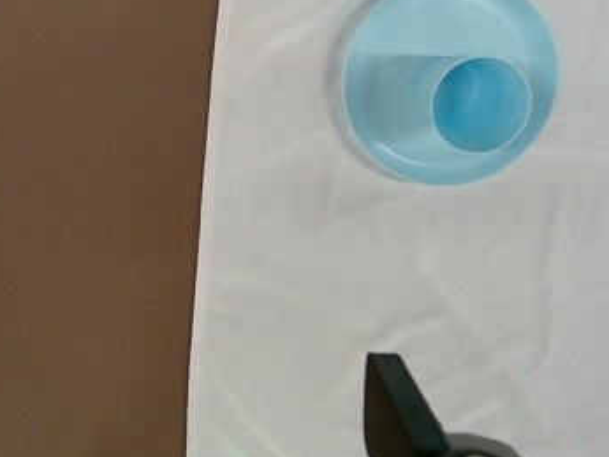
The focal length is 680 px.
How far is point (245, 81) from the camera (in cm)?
60.4
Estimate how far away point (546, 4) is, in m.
0.583
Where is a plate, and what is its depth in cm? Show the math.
Position in the image: (440, 13)
Endpoints: (344, 79), (557, 79)
Apparent size = 557 - 344 = 213 px
Physical size ≈ 18.6 cm
Depth = focal length * physical size / apparent size = 680 * 18.6 / 213 = 59.4 cm
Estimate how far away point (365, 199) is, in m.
0.623
